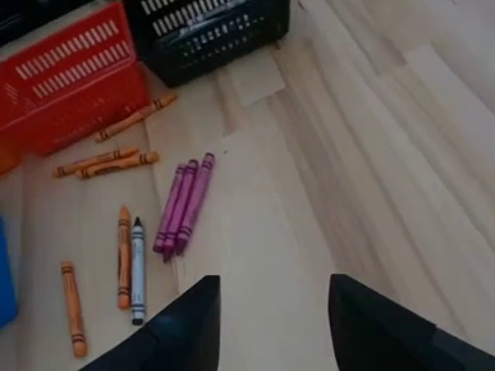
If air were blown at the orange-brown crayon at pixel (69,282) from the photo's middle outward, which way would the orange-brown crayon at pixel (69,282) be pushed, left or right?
left
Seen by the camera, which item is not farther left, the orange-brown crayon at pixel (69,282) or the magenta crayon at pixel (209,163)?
the magenta crayon
